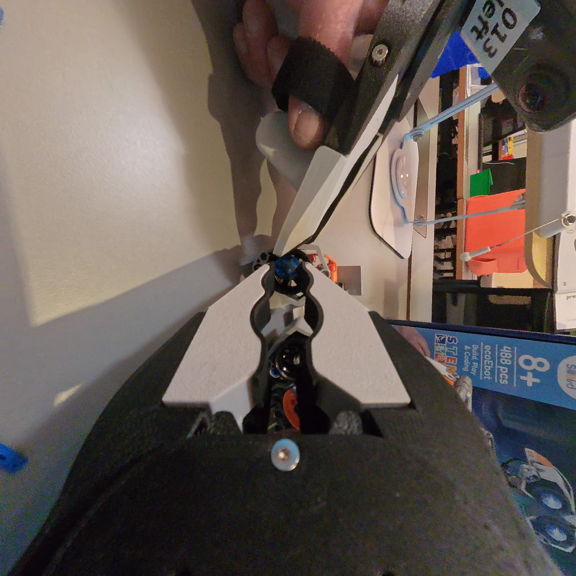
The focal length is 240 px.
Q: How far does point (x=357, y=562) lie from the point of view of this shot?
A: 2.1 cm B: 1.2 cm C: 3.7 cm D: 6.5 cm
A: C
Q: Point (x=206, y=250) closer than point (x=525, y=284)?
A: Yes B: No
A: A
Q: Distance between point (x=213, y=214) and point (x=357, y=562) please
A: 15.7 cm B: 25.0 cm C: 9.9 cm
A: A
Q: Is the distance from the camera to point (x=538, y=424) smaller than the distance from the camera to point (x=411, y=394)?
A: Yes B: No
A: B
